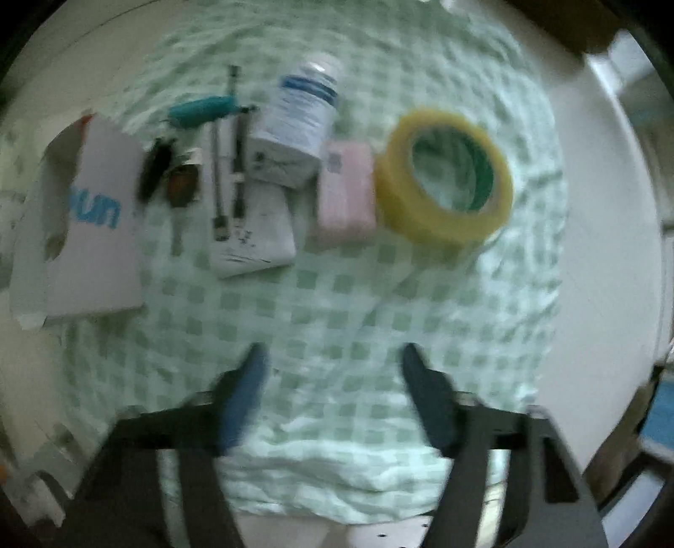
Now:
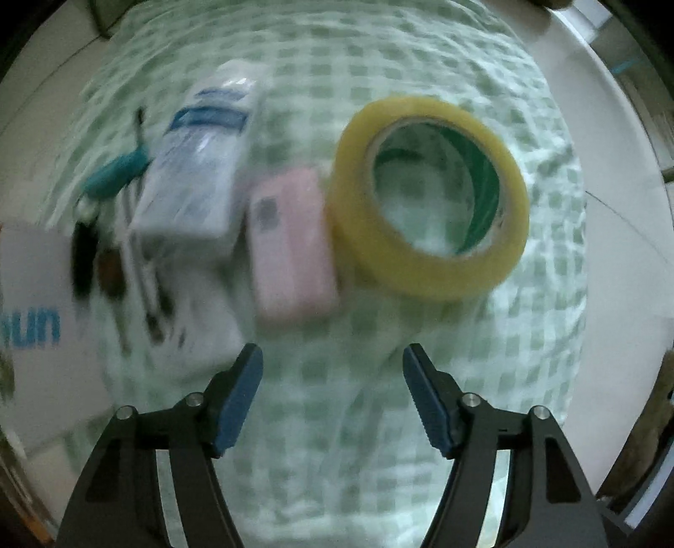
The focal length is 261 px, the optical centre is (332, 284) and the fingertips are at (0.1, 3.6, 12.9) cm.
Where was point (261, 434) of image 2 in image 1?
[285, 336]
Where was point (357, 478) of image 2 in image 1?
[356, 397]
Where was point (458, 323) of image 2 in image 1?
[454, 271]
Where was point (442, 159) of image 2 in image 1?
[456, 157]
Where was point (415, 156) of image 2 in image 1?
[438, 151]
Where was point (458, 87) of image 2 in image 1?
[480, 111]
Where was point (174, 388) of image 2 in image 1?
[219, 285]
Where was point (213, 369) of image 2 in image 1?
[264, 268]
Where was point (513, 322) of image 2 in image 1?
[495, 284]
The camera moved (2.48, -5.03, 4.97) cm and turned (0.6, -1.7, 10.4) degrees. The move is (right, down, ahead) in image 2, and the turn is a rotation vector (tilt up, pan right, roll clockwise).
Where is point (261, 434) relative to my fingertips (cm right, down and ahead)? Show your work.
Same point in image 1: (285, 336)
Lens distortion: too large to triangulate
Depth by eye ~ 14.5 cm
Right of the camera ~ -4.6 cm
Down from the camera ~ 9.8 cm
From the fingertips = (right, down, depth) - fingertips = (-4.6, 9.8, 14.5) - (0.1, 3.6, 12.9) = (-4.7, 6.2, 1.6) cm
Would closing now pinch that exact spot? no
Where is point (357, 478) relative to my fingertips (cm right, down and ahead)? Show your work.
Same point in image 1: (356, 397)
Lens distortion: too large to triangulate
Depth by eye ~ 14.8 cm
Right of the camera ~ 1.8 cm
Down from the camera ~ 13.9 cm
From the fingertips = (right, down, depth) - fingertips = (1.8, 13.9, 14.8) - (0.1, 3.6, 12.9) = (1.7, 10.3, 1.9) cm
Would closing now pinch that exact spot? no
